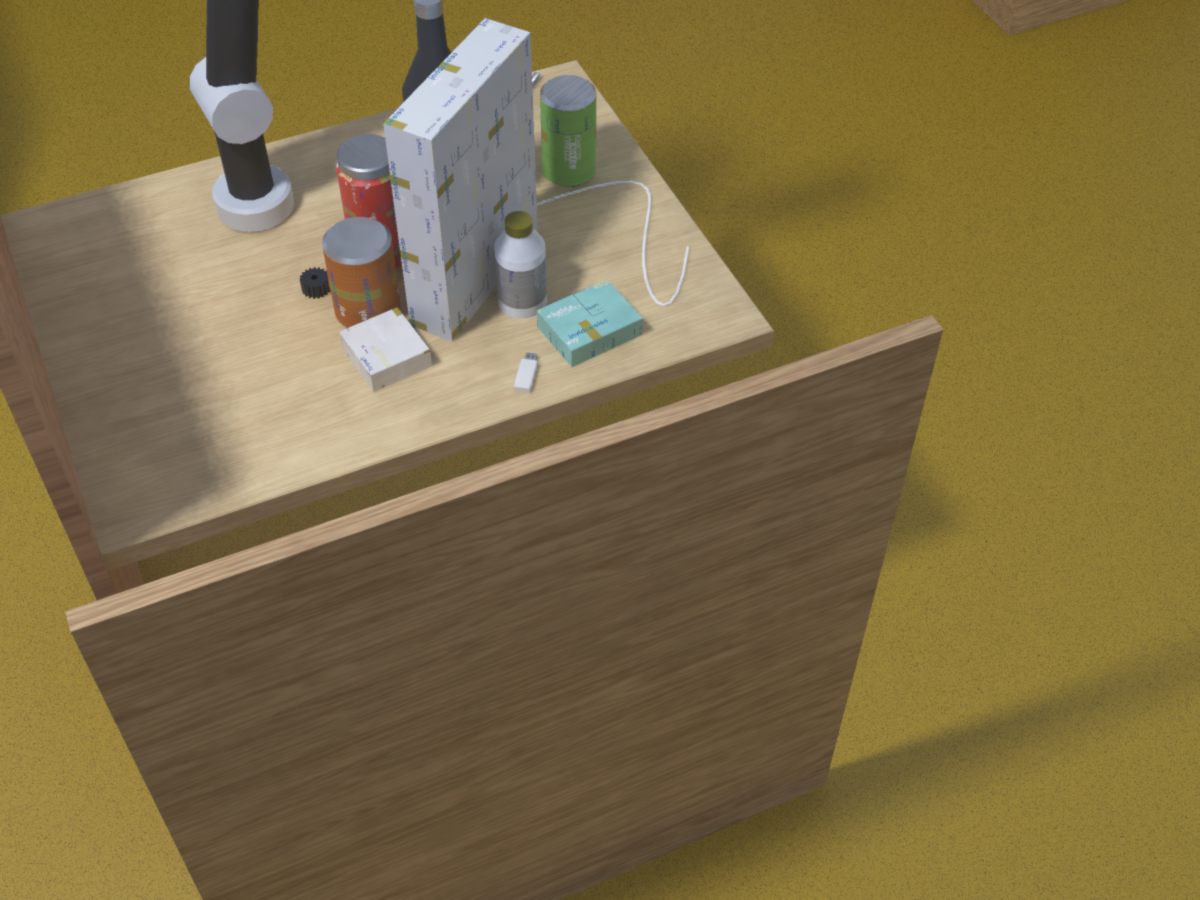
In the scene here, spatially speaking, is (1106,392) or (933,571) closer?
(933,571)

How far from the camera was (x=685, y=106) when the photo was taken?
2.963m

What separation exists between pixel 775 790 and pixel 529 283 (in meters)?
0.772

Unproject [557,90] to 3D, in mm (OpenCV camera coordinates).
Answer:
(-50, -419, 1748)

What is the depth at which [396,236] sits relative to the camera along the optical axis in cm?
169.2

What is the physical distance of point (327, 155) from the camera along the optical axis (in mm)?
1860

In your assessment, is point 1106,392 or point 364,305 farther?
point 1106,392

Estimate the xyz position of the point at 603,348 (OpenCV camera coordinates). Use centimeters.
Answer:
(0.4, -11.1, 164.2)

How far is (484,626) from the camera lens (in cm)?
138.2

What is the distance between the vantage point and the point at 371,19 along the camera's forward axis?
314.4 centimetres

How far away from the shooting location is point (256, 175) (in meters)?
1.730

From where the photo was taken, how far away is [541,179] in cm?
183.3

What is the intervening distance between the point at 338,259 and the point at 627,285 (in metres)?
0.335

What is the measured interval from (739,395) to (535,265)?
0.410 m

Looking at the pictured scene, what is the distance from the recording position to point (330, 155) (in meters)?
1.860

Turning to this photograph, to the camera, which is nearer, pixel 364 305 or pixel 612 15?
pixel 364 305

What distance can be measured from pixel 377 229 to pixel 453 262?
9.6 cm
